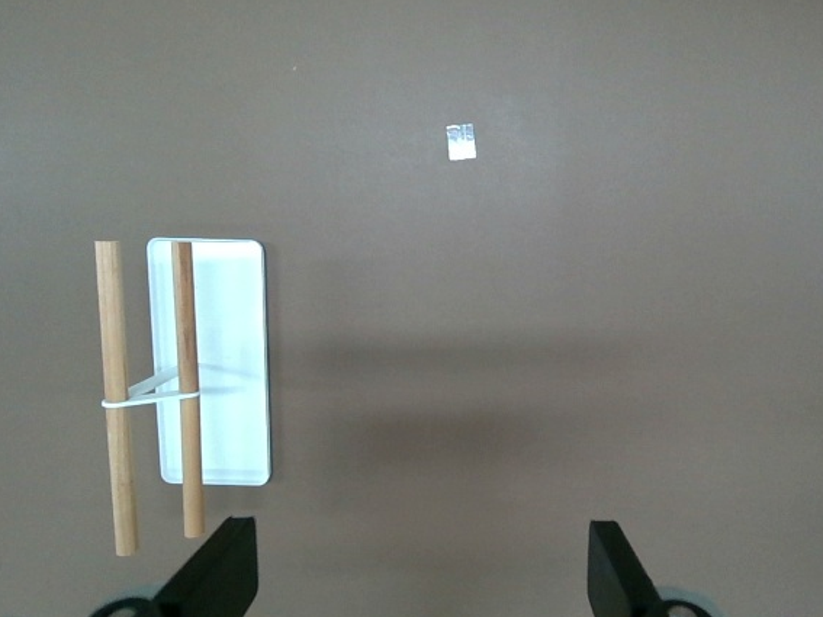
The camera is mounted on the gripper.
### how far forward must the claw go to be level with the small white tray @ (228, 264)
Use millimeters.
about 366 mm

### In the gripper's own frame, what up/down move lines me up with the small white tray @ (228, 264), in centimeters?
8.0 cm up

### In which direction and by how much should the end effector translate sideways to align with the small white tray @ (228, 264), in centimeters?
20.6 cm to the left

